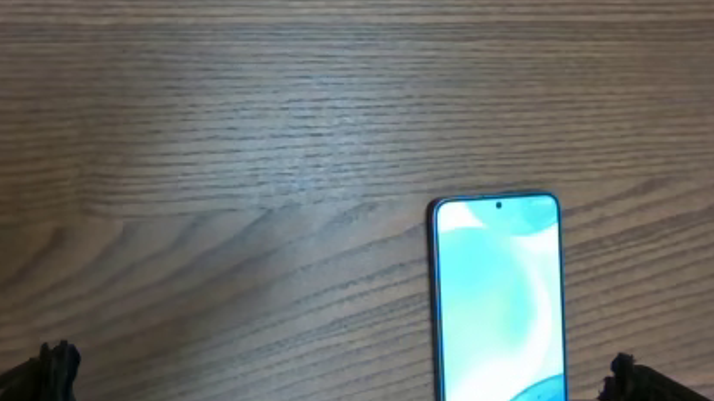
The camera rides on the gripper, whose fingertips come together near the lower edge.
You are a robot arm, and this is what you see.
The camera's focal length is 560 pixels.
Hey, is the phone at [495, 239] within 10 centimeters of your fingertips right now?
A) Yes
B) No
B)
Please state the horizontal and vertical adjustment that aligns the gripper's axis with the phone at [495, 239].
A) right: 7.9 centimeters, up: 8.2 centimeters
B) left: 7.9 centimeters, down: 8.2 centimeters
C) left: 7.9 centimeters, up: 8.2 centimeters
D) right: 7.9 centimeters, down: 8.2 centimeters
D)
